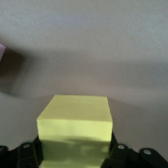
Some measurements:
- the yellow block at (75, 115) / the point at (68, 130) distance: 0.6 inches
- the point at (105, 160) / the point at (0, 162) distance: 3.0 inches
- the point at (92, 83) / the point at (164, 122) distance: 4.2 inches
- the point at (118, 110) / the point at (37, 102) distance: 4.1 inches
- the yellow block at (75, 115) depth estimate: 4.8 inches
